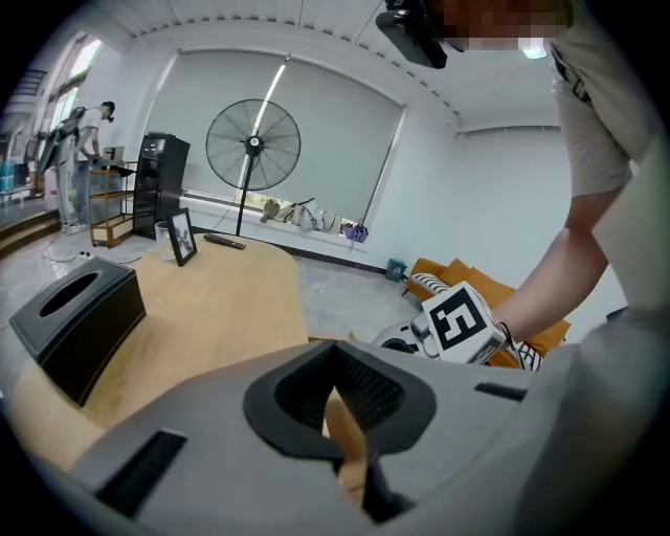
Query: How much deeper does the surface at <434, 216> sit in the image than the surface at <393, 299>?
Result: Compared with the surface at <393, 299>, the surface at <434, 216> is farther from the lens by 45cm.
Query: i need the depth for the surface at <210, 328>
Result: In camera coordinates, the surface at <210, 328> has a depth of 23cm.
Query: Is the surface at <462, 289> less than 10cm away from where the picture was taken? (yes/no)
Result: no
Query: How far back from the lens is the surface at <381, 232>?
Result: In this image, the depth of the surface at <381, 232> is roughly 217cm.
